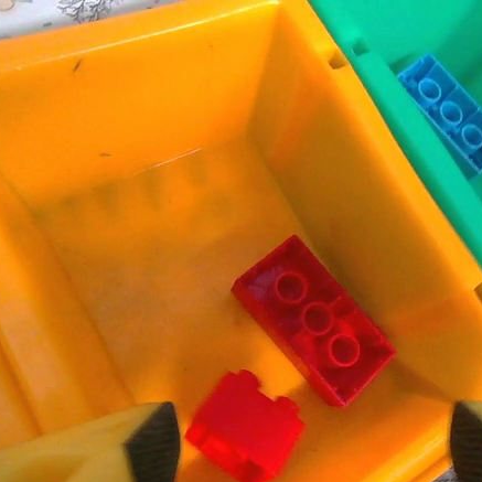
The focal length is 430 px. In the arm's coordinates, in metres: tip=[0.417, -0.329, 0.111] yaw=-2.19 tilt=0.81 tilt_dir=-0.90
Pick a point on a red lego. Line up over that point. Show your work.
Red lego: pixel (317, 324)
Where the gripper would land: (262, 416)
Error right in the image ≈ 0.022 m
Error up in the image ≈ 0.034 m
Image right, in the arm's axes = (cos(yaw), sin(yaw)) = (cos(-2.19), sin(-2.19)) = (-0.580, -0.814)
Image up, in the arm's axes = (-sin(yaw), cos(yaw)) = (0.814, -0.580)
Move = error right × image right + error up × image up = 0.022 × (-0.580, -0.814) + 0.034 × (0.814, -0.580) = (0.015, -0.038) m
Goal = tip + move = (0.417, -0.329) + (0.015, -0.038) = (0.432, -0.367) m
Length of the move = √(0.015² + (-0.038)²) = 0.041 m
Already lined up (within 0.02 m)? 0.041 ≥ 0.02, so no
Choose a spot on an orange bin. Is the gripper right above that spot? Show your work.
Orange bin: pixel (136, 154)
Where the gripper would land: (262, 416)
Error right in the image ≈ -0.053 m
Error up in the image ≈ 0.101 m
Image right, in the arm's axes = (cos(yaw), sin(yaw)) = (cos(-2.19), sin(-2.19)) = (-0.580, -0.814)
Image up, in the arm's axes = (-sin(yaw), cos(yaw)) = (0.814, -0.580)
Move = error right × image right + error up × image up = -0.053 × (-0.580, -0.814) + 0.101 × (0.814, -0.580) = (0.113, -0.015) m
Goal = tip + move = (0.417, -0.329) + (0.113, -0.015) = (0.530, -0.344) m
Length of the move = √(0.113² + (-0.015)²) = 0.114 m
Lined up (within 0.02 m)? 0.114 ≥ 0.02, so no
